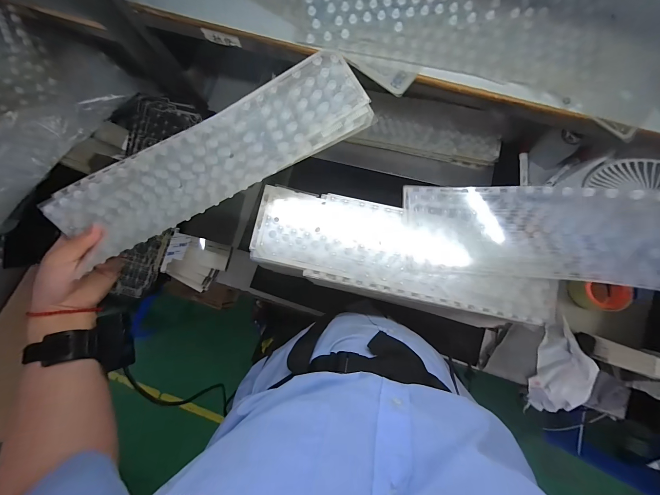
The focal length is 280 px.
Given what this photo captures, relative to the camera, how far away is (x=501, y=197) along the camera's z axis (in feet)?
1.26

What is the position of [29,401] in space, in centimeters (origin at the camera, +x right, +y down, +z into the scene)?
(-32.7, 16.8, 31.0)

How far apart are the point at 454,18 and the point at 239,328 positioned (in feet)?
4.42

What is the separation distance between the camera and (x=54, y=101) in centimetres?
55.0

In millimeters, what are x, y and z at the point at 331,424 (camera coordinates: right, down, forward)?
(1, 153, 247)

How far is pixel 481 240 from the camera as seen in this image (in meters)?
0.38

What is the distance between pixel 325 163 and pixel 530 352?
58.2 centimetres

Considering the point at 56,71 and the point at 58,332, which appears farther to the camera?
the point at 56,71

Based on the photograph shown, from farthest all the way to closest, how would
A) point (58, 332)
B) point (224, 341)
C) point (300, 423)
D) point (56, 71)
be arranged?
point (224, 341) → point (56, 71) → point (58, 332) → point (300, 423)

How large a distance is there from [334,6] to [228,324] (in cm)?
126.9

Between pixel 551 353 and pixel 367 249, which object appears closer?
pixel 367 249

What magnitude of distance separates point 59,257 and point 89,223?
0.173 ft

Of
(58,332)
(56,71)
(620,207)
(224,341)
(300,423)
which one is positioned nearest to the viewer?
(300,423)

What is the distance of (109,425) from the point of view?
0.35 metres

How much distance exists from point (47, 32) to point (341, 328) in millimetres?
786

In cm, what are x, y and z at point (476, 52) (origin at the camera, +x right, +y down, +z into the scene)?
(19.6, -26.1, 37.9)

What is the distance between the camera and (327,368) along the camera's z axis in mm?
344

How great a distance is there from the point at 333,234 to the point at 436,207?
0.15 m

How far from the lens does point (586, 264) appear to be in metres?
0.36

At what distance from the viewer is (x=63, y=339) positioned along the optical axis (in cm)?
35.3

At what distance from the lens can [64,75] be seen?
1.908ft

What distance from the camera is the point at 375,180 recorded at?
0.65 m

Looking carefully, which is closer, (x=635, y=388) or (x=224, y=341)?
(x=635, y=388)
